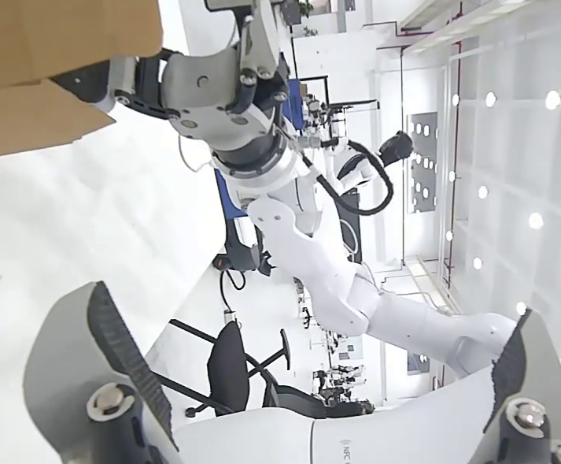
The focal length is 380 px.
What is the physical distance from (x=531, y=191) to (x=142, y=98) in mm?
5789

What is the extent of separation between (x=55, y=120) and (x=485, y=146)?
6662 millimetres

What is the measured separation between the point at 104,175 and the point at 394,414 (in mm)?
444

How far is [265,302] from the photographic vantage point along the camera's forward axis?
4.111 metres

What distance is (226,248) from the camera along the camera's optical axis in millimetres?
2770

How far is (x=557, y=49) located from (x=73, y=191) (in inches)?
226.37

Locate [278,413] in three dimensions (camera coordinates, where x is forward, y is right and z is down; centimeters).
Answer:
(46.8, -0.5, 23.7)

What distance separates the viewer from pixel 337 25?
21.723ft

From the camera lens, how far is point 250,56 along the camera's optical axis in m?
0.247

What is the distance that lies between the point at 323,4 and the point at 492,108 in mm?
3215

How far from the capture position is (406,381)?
16.833ft

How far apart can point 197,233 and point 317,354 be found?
15.892ft

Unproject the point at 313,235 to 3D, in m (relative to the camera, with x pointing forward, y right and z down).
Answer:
(0.439, 0.038, 0.005)

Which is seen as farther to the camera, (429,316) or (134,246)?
(429,316)

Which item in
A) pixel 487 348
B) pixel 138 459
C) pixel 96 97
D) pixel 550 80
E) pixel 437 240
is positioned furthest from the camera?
pixel 437 240

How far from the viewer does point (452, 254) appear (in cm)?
671.6

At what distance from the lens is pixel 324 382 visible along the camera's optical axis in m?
5.181

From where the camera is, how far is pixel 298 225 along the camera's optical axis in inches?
16.72

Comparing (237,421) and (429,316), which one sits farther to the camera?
(429,316)

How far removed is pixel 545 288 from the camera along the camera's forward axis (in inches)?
179.55

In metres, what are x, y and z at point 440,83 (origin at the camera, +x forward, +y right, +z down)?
(6.582, 2.728, -2.531)

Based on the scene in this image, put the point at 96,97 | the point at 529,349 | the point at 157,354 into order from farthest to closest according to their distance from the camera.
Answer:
1. the point at 157,354
2. the point at 96,97
3. the point at 529,349

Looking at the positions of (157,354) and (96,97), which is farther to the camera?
(157,354)
